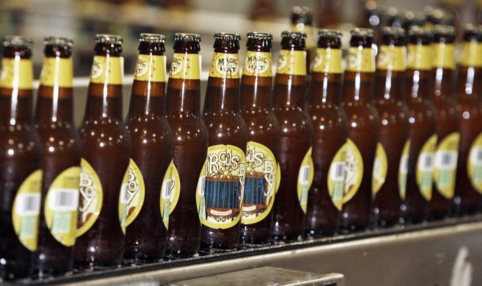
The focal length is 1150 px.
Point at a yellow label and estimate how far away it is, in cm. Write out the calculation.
Location: (221, 187)
Edge pixels: (216, 227), (227, 145)
Span in pixels = sqrt((227 - 216)^2 + (227 - 145)^2) = 83 px
True span: about 8.8 cm
Depth = focal length * true span / span in pixels = 1150 * 8.8 / 83 = 121.9 cm
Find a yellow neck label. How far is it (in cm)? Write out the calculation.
Location: (57, 72)
Edge pixels: (40, 73), (73, 71)
Span in pixels = sqrt((73 - 40)^2 + (73 - 71)^2) = 33 px
True span: about 3.1 cm
Depth = focal length * true span / span in pixels = 1150 * 3.1 / 33 = 108.0 cm
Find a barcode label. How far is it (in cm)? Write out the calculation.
Location: (63, 199)
Edge pixels: (48, 200), (78, 199)
Span in pixels = sqrt((78 - 48)^2 + (200 - 199)^2) = 30 px
True span: about 2.8 cm
Depth = focal length * true span / span in pixels = 1150 * 2.8 / 30 = 107.3 cm
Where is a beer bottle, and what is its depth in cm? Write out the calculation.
Location: (57, 161)
Edge pixels: (57, 274), (58, 38)
Span in pixels = sqrt((58 - 57)^2 + (274 - 38)^2) = 236 px
True span: about 22.3 cm
Depth = focal length * true span / span in pixels = 1150 * 22.3 / 236 = 108.7 cm
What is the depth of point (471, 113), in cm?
163.1
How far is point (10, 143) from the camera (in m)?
1.06
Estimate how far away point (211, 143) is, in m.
1.22
